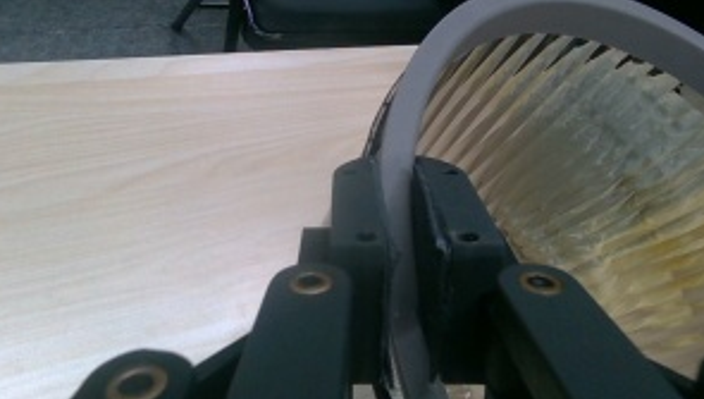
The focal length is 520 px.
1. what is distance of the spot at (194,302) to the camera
34.3 cm
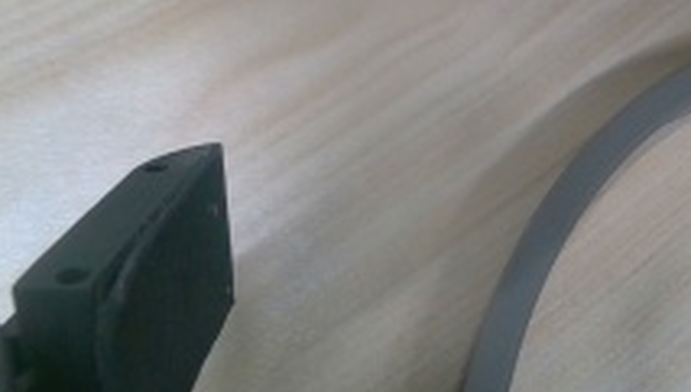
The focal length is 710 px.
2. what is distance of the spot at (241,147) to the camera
14.1 cm
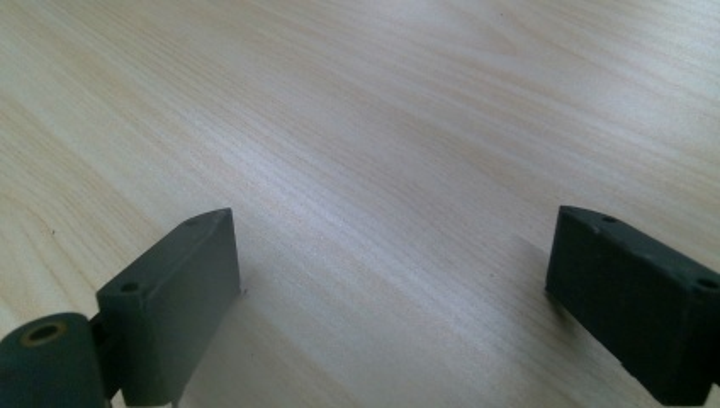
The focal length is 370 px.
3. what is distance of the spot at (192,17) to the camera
15.5 cm
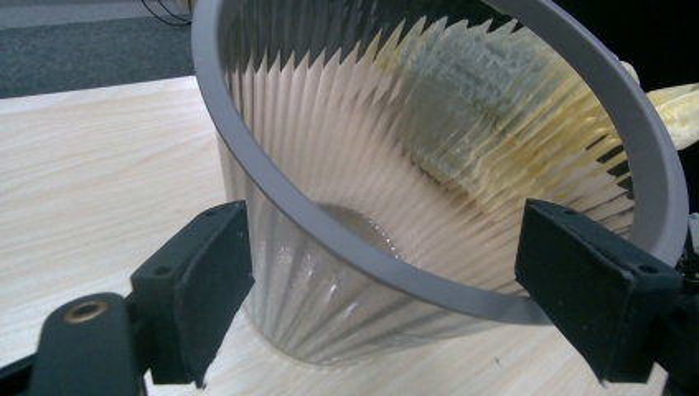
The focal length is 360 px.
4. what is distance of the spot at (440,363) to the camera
34.3 cm
